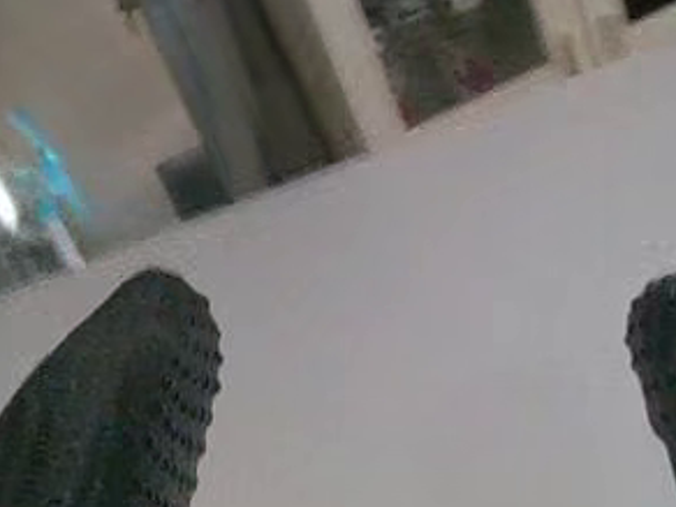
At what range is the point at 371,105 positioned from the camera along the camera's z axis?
3.544 ft

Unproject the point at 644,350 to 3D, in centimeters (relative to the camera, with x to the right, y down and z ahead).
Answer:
(3.4, 1.1, 10.3)

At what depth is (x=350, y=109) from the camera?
108.1 centimetres

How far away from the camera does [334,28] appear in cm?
104.4

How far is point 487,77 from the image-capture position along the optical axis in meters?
1.179

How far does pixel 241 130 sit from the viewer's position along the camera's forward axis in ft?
4.191

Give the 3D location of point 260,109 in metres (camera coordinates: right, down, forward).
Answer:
(-0.105, -0.194, 1.273)

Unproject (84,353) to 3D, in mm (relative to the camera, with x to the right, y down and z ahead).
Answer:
(-22, 9, 83)

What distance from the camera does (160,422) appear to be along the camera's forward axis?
8.5 centimetres

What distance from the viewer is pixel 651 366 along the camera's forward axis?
101mm

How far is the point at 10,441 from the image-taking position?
0.072 m

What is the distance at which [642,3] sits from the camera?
3.852 feet
